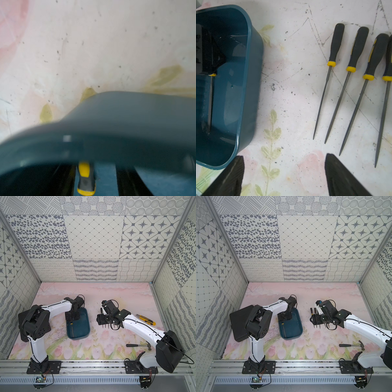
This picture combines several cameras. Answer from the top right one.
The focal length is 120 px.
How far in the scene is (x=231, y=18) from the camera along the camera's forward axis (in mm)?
207

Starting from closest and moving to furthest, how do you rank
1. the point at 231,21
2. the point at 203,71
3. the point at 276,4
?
the point at 203,71
the point at 231,21
the point at 276,4

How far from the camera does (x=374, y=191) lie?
0.195 metres

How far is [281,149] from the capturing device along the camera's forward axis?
0.231 metres

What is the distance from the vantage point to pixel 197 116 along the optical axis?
0.852 ft

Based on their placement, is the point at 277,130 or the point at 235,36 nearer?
the point at 277,130

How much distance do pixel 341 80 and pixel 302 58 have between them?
7.6 cm

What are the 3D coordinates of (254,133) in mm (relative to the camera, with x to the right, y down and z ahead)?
(-79, 65, 244)

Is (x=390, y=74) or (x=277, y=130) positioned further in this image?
(x=277, y=130)

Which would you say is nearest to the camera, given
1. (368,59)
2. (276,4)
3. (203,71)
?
(203,71)

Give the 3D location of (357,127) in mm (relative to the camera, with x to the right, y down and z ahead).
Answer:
(95, 42, 201)

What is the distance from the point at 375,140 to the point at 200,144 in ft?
1.009

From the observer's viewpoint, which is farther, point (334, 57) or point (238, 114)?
point (238, 114)

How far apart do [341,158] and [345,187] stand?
14.9 centimetres

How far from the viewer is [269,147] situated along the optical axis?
0.236 meters

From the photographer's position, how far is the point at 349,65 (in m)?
0.194

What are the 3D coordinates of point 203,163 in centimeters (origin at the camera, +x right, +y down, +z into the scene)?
(-14.6, 9.8, 19.3)

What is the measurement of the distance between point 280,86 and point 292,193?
17.5 centimetres

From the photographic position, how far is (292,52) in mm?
227

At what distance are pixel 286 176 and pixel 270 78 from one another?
168 millimetres

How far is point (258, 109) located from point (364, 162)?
19.1 centimetres

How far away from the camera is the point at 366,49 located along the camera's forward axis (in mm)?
200

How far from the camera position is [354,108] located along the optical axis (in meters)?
0.203
